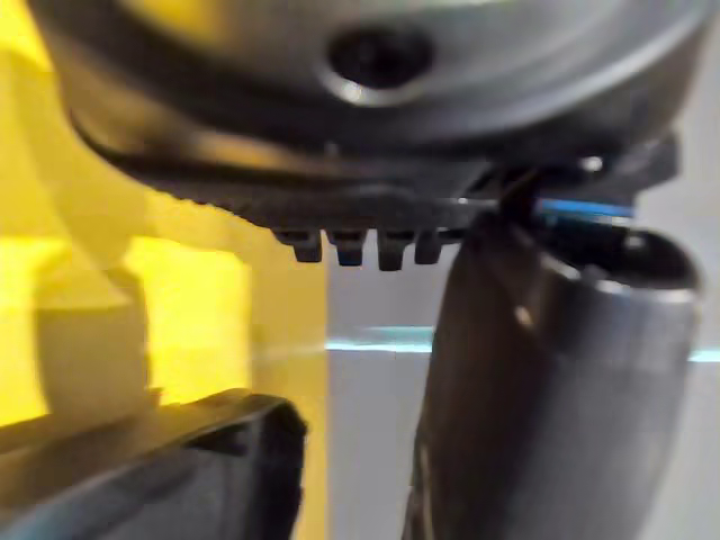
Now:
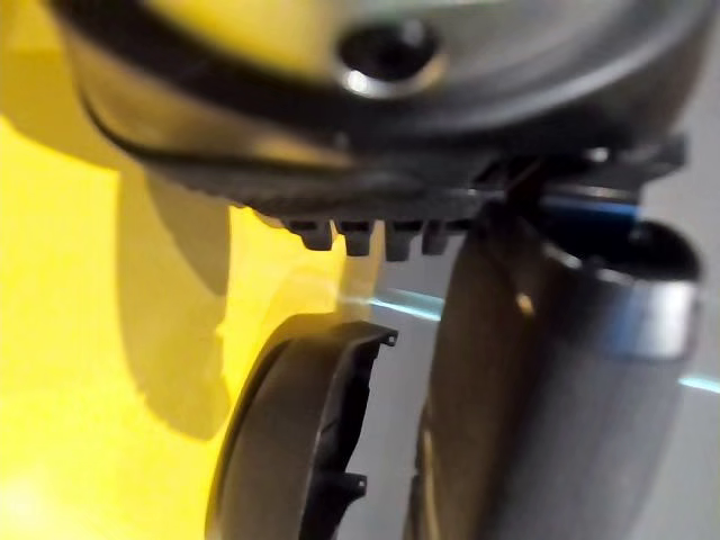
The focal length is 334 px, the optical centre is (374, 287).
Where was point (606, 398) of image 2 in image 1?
moved
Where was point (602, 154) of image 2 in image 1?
moved
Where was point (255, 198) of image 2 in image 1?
on the gripper
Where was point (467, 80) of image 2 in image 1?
moved
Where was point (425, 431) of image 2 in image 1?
on the gripper
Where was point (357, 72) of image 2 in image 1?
moved
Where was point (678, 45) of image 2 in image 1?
on the gripper
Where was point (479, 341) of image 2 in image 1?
on the gripper
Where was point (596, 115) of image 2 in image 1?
on the gripper
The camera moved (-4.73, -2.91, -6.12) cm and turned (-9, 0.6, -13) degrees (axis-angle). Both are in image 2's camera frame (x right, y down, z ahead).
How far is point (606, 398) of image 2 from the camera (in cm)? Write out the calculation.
In image 1: it moved, so can't triangulate
Estimated depth ≈ 4.7 cm
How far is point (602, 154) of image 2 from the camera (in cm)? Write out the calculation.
In image 1: it moved, so can't triangulate
Estimated depth ≈ 5.2 cm
